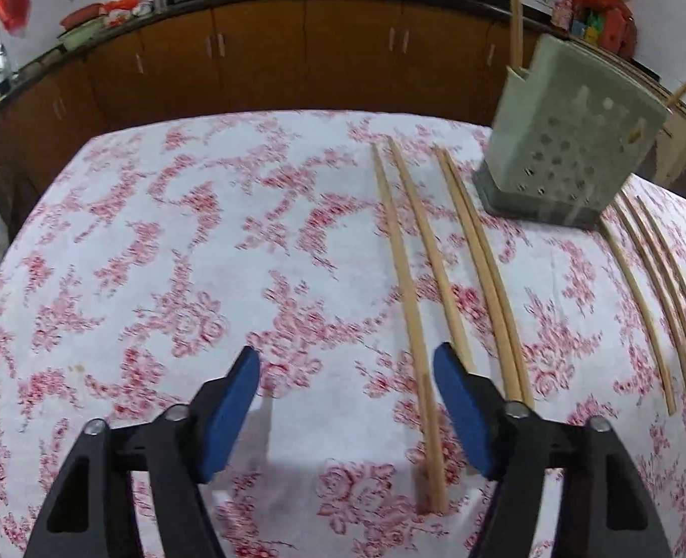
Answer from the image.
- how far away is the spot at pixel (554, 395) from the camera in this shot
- around 13.8 centimetres
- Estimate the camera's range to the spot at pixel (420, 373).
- around 14.8 centimetres
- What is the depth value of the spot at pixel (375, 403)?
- around 13.9 centimetres
